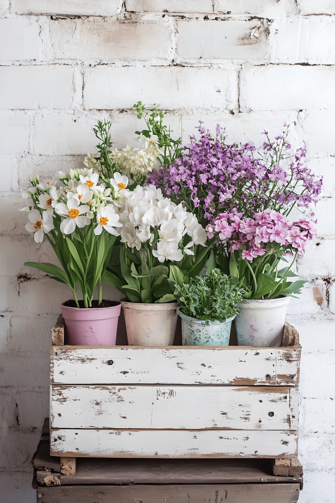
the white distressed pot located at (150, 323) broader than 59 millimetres Yes
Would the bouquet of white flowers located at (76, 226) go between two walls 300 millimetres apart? Yes
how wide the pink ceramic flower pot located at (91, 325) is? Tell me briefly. The pink ceramic flower pot located at (91, 325): about 97 millimetres.
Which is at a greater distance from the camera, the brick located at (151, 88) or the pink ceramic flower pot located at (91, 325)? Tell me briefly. The brick.
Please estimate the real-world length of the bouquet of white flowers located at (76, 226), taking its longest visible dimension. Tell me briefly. I'd guess 257 millimetres.
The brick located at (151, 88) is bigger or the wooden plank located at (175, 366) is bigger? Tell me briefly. The wooden plank is physically larger.
